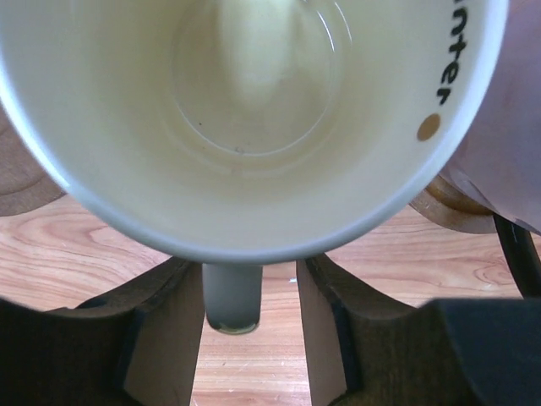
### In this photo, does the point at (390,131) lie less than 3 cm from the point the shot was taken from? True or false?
false

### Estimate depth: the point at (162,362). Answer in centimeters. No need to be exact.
About 8 cm from the camera.

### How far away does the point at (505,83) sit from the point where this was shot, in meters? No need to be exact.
Around 0.09 m.

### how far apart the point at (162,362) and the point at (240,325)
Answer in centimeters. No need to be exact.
Somewhere around 2 cm.

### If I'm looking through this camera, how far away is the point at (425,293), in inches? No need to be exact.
The depth is 7 in.

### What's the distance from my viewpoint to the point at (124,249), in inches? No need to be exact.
Estimated at 7 in.

